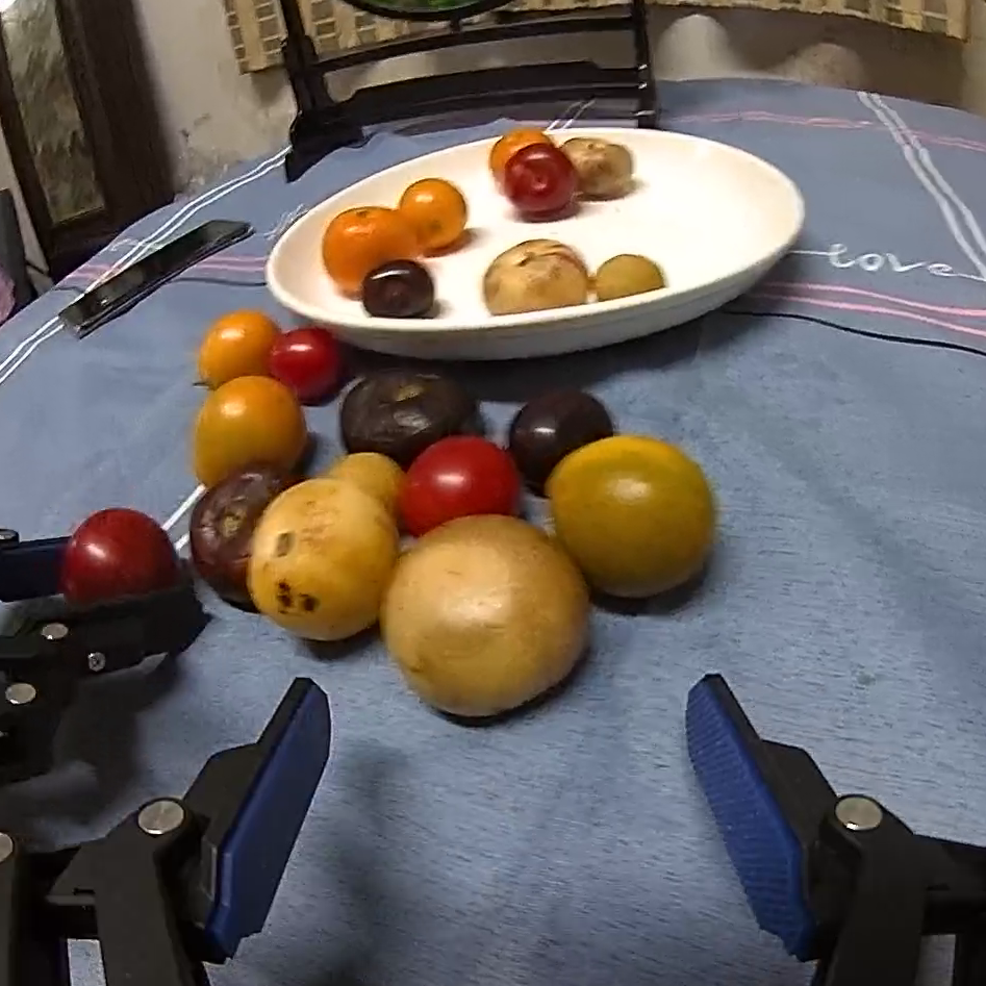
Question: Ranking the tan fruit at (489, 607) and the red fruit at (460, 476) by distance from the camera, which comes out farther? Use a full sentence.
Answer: Of the tan fruit at (489, 607) and the red fruit at (460, 476), the camera is farther from the red fruit.

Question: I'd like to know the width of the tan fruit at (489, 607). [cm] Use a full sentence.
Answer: The physical width of the tan fruit at (489, 607) comes out to 4.2 cm.

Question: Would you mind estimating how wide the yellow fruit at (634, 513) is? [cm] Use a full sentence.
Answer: A gripper closing on the yellow fruit at (634, 513) needs an opening of about 3.6 cm.

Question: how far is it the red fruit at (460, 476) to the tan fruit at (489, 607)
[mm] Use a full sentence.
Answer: The distance of the red fruit at (460, 476) from the tan fruit at (489, 607) is about 45 mm.

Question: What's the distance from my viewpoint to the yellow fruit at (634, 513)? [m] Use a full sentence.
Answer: Along the camera's viewing axis, the yellow fruit at (634, 513) is 0.136 m out.

